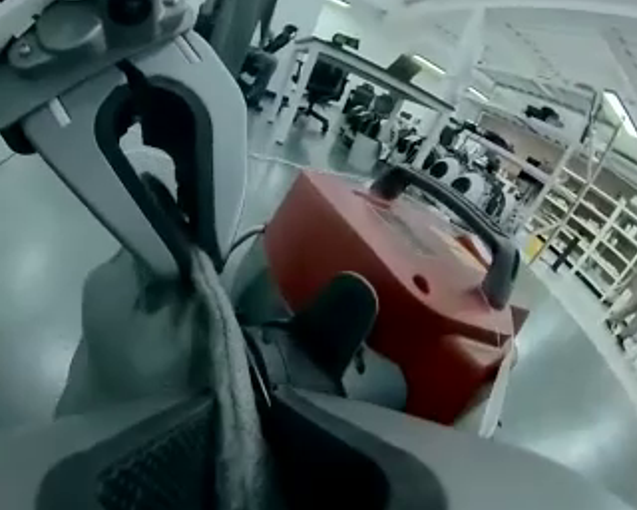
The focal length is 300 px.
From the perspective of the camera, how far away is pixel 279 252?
204mm

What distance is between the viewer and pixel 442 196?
223 mm

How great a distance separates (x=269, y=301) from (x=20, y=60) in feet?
0.61

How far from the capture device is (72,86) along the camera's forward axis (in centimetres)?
8.6

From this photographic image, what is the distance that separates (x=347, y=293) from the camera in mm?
125

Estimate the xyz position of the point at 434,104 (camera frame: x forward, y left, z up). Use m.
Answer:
(2.005, -0.861, 1.044)

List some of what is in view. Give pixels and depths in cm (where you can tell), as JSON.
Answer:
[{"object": "red vacuum cleaner", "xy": [407, 287], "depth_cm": 14.8}, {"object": "dust bag", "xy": [126, 325]}]

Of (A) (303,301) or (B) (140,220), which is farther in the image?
(A) (303,301)

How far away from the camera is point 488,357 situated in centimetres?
16.6

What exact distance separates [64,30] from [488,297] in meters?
0.27

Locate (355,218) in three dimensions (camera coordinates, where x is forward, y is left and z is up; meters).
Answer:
(0.184, -0.023, 0.022)

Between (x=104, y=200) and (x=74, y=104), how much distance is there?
4.4 cm

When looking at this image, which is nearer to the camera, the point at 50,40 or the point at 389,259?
the point at 50,40

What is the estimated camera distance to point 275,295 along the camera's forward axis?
0.19m

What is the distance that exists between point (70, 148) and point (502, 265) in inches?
9.56

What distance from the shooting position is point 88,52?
82mm

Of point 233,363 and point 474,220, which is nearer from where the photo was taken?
point 233,363

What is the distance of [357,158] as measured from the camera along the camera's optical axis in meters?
2.38
